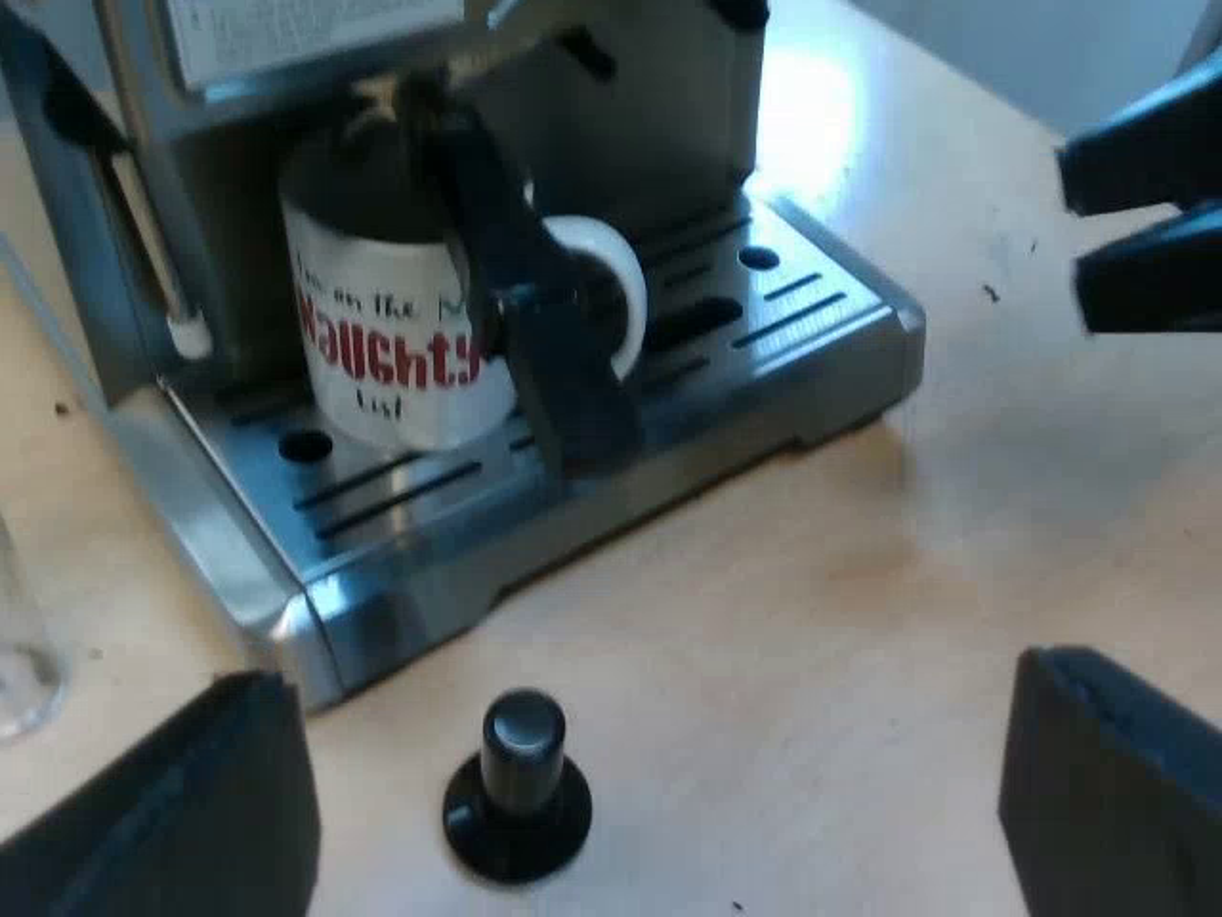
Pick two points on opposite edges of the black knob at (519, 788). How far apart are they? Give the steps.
Real span ≈ 4.6 cm
Endpoints: (468, 761), (589, 825)
Apparent span = √((589 − 468)² + (825 − 761)²) = 137 px
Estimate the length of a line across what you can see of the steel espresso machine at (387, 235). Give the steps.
Real span ≈ 31.5 cm
Endpoints: (84, 396), (763, 38)
Apparent span = √((763 − 84)² + (396 − 38)²) = 768 px
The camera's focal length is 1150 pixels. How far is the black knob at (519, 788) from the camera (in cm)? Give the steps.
Depth = focal length × real span ÷ apparent span = 1150 × 4.6 ÷ 137 = 38.6 cm
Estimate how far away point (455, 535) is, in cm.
40.5
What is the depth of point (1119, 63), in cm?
179.4
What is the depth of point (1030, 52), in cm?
191.0
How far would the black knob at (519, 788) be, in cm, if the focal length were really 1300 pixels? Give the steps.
Depth = focal length × real span ÷ apparent span = 1300 × 4.6 ÷ 137 = 43.6 cm
